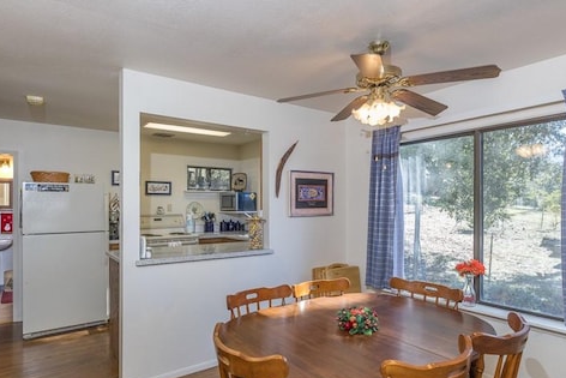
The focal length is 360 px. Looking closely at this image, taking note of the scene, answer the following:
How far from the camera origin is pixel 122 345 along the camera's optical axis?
2705 millimetres

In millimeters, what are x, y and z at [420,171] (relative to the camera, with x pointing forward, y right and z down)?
(3750, 1371, -172)

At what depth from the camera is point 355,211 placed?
165 inches

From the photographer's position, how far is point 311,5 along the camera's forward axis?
194 cm

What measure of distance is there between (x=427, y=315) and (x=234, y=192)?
394cm

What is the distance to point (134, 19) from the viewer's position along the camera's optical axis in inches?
80.9

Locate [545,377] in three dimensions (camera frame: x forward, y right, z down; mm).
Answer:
(2679, 1897, 1374)

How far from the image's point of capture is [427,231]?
3.65 metres

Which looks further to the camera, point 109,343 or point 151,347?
point 109,343

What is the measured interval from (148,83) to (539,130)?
3.07m

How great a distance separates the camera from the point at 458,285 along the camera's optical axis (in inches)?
134

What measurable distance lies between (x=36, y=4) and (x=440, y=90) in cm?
313

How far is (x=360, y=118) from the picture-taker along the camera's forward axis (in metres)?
2.26

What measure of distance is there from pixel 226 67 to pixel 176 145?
2912 mm

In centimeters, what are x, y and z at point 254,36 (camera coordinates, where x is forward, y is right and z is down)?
(229, -18, -94)

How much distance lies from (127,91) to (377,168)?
8.02 feet

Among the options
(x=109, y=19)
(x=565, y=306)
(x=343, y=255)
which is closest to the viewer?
(x=109, y=19)

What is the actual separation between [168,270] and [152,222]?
2.42 metres

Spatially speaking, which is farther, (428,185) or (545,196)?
(428,185)

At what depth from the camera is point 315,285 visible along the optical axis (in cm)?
272

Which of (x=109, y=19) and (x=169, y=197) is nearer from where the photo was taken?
(x=109, y=19)

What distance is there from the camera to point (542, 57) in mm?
2741

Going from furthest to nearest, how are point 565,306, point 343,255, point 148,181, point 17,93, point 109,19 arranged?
point 148,181
point 343,255
point 17,93
point 565,306
point 109,19
